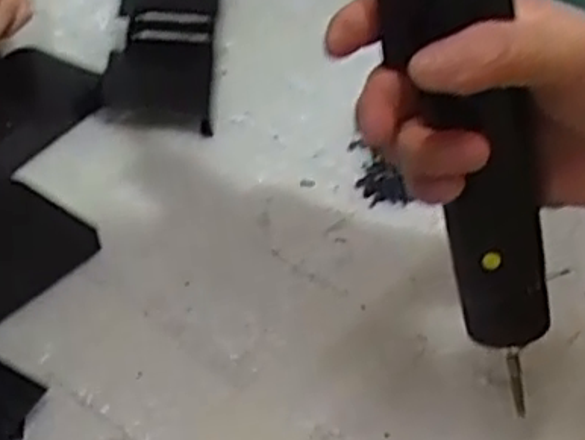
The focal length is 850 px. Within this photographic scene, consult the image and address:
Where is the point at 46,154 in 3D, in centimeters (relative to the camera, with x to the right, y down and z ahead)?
(-15.0, -4.1, 51.1)

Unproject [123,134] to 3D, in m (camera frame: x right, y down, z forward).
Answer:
(-0.107, -0.054, 0.538)

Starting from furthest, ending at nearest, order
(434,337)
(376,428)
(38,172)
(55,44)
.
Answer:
(55,44), (38,172), (434,337), (376,428)

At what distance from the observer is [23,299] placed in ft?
1.44

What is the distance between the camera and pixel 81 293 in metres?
0.44

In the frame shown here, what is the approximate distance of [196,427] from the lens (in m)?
0.40

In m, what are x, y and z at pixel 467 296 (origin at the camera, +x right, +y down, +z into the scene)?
(0.072, 0.033, 0.368)

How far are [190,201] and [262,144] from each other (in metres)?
0.07

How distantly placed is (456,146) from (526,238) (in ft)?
0.22

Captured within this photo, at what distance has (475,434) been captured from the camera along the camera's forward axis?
404 millimetres

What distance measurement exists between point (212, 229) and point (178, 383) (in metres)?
0.10

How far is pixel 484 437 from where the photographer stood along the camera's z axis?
40.3cm

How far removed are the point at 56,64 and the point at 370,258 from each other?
24.4 cm

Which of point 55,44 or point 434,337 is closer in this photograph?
point 434,337

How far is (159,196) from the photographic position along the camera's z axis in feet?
1.64

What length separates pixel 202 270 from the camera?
1.507ft

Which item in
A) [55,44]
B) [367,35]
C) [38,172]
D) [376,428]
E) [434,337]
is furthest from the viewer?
[55,44]

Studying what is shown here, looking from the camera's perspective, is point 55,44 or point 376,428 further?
point 55,44

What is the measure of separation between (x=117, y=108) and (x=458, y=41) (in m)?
0.31

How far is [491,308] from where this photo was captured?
0.36 m

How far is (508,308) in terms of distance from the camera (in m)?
0.36

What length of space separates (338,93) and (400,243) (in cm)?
13.5
